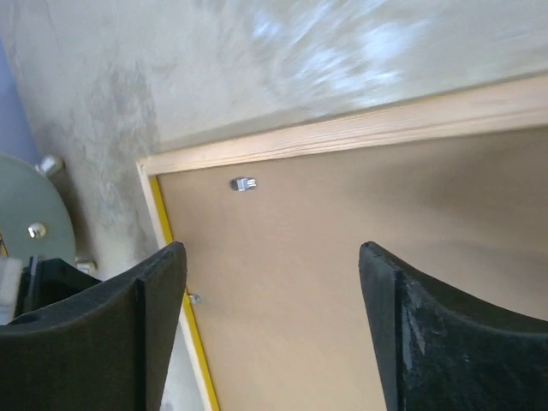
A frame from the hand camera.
### distance camera the spot at pixel [191, 20]
Answer in a sentence.
From the look of it, the spot at pixel [191, 20] is 250 mm from the camera.

### How far back from the lens is the spot at pixel [143, 119]? Answer in a sentence.
The z-distance from the camera to the spot at pixel [143, 119] is 331 mm.

### How much distance separates the camera from the spot at pixel [419, 201]? Answer in a sentence.
From the look of it, the spot at pixel [419, 201] is 172 mm from the camera.

### Quick one: depth of the spot at pixel [462, 126]? Answer in a sentence.
The estimated depth of the spot at pixel [462, 126] from the camera is 150 mm.

### depth of the spot at pixel [147, 213]
Answer in a sentence.
From the lens, the spot at pixel [147, 213] is about 375 mm away.

### Where along the depth axis is the spot at pixel [50, 300], counting from the camera? Answer in a sentence.
The camera is separated from the spot at pixel [50, 300] by 301 mm.

### Tell me the distance from the camera to the spot at pixel [149, 376]. Answer in a sentence.
The camera is separated from the spot at pixel [149, 376] by 106 mm.

